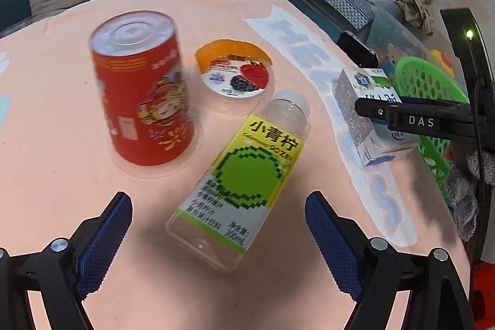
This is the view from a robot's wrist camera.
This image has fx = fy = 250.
narrower than 100 millimetres, the yellow-labelled bottle? Format: JSON
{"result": true}
Looking at this photo, what's the depth of the basket? Use millimetres. Roughly is fine. Format: JSON
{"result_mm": 363}
Length of the straight line joining the red can at pixel (133, 48) and the yellow-labelled bottle at pixel (218, 222)? Use millimetres. Roughly is fine. Format: JSON
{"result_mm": 116}
